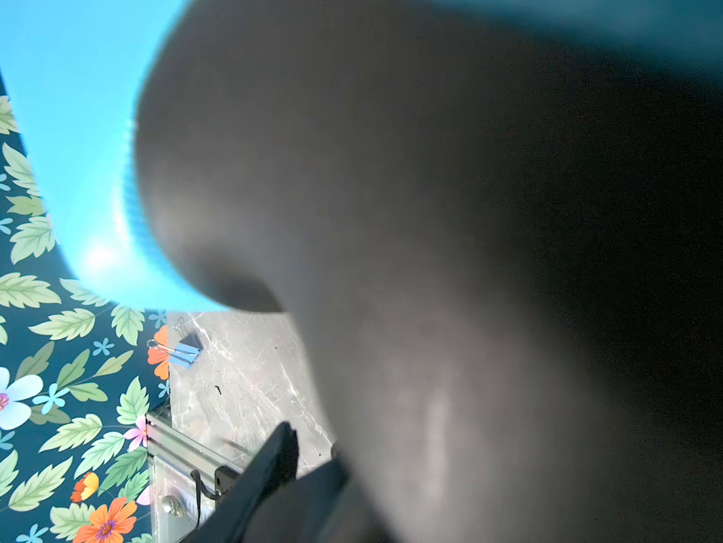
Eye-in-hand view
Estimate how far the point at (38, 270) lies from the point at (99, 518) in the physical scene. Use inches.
Just about 16.1 inches.
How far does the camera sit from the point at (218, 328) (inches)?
18.6 inches from the camera.
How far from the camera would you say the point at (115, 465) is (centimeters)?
The camera is 57.6 centimeters from the point at (115, 465).
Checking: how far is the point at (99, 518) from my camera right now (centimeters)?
I'd say 56.5 centimeters.
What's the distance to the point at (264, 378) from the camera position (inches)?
Close to 16.8 inches.
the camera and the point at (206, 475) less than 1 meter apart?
yes
